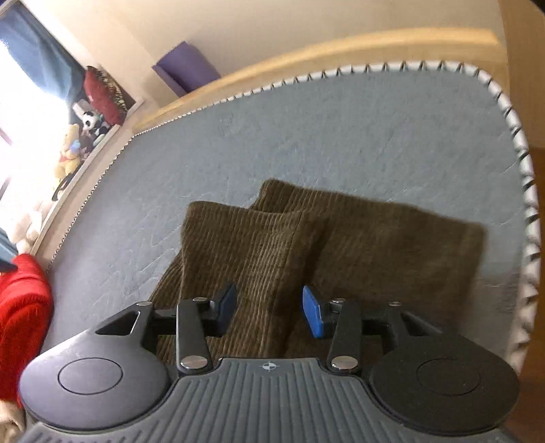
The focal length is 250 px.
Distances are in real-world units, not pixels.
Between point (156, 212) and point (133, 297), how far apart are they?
198 mm

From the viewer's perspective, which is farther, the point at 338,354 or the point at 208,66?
the point at 208,66

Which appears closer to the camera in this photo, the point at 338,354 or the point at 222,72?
the point at 338,354

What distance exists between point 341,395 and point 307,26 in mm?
1006

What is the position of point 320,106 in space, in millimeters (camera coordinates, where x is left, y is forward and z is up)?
(-81, 388, 211)

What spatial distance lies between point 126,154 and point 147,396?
1340 millimetres

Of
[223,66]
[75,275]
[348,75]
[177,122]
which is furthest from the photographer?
[223,66]

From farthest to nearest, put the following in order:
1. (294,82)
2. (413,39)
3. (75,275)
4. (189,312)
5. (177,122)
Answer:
(177,122) > (75,275) > (294,82) > (413,39) > (189,312)

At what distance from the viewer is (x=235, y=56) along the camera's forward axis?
0.96 meters

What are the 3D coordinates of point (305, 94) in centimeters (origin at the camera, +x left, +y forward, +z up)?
(-6.4, 44.1, 26.5)

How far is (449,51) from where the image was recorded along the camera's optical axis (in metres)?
0.25

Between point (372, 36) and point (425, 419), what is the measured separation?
547mm

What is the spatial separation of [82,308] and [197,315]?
63.9 cm

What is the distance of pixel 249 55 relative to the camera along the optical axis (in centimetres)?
92.0

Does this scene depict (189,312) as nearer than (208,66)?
Yes

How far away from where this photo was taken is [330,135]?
13.08 inches

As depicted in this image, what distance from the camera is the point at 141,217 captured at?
0.55 m

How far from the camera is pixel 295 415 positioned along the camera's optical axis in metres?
0.04

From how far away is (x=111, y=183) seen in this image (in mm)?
941

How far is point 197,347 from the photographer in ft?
0.22

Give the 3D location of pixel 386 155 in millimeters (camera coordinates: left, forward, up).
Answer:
(-130, 259, 87)

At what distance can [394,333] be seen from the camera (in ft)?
0.23

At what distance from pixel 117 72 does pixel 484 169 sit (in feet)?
5.39
